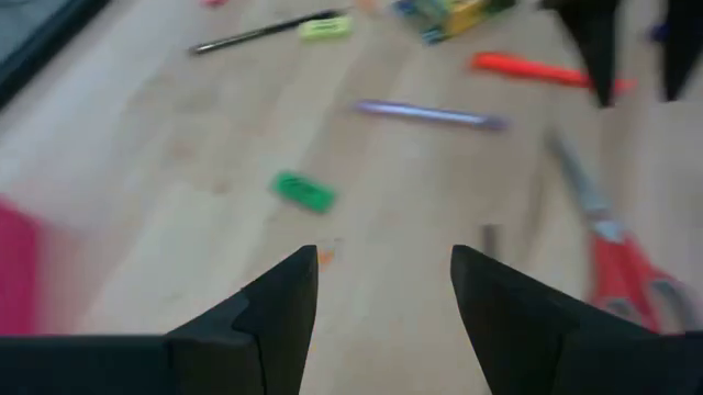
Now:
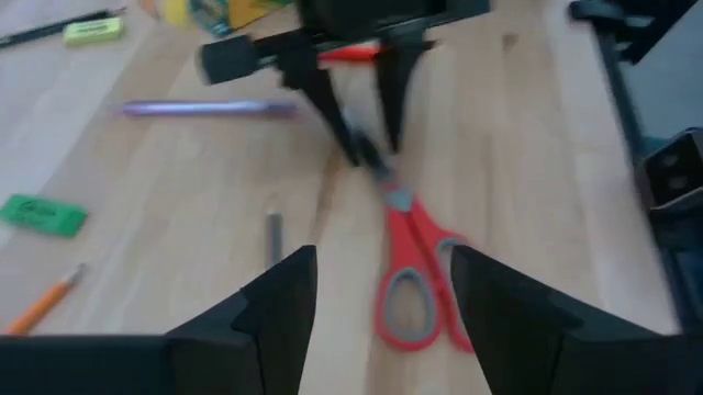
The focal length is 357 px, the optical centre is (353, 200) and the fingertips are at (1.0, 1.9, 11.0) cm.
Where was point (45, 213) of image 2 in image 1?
[307, 190]
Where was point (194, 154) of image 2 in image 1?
[416, 155]
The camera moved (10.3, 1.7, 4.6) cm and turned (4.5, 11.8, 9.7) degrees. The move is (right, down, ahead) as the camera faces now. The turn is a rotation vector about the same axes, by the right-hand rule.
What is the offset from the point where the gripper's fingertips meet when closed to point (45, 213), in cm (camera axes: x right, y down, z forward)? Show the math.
Same point in image 1: (307, 190)
Lens distortion: small
Without the rotation = (307, 190) rotated by (-4.5, -11.8, -9.7) degrees = (231, 233)
Disparity in x = 231 − 45 = 186 px
Pixels from centre = 231 − 353 = -122 px
Depth = (focal length × move right − pixels from centre × move ahead) / disparity = (357 × 10.3 − (-122) × 4.6) / 186 = (3677.1 − (-561.2)) / 186 = 4238.3 / 186 = 22.8 cm
Right of the camera ≈ -20.0 cm
Down from the camera ≈ 0.8 cm
Offset = (right, down, depth) − fingertips = (-20.0, 0.8, 22.8) − (1.0, 1.9, 11.0) = (-21.0, -1.1, 11.8) cm
Between the fingers? no
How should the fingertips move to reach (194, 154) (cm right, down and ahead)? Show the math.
Same point in image 1: (416, 155)
Lens distortion: small
Without the rotation = (416, 155) rotated by (-4.5, -11.8, -9.7) degrees = (336, 180)
Disparity in x = 336 − 194 = 142 px
Pixels from centre = 336 − 353 = -17 px
Depth = (focal length × move right − pixels from centre × move ahead) / disparity = (357 × 10.3 − (-17) × 4.6) / 142 = (3677.1 − (-78.2)) / 142 = 3755.3 / 142 = 26.4 cm
Right of the camera = (x − centre x) × depth / focal length = (194 − 353) × 26.4 / 357 = -11.8 cm
Down from the camera = (y − centre y) × depth / focal length = (154 − 200) × 26.4 / 357 = -3.4 cm
Offset = (right, down, depth) − fingertips = (-11.8, -3.4, 26.4) − (1.0, 1.9, 11.0) = (-12.8, -5.3, 15.4) cm
Between the fingers? no
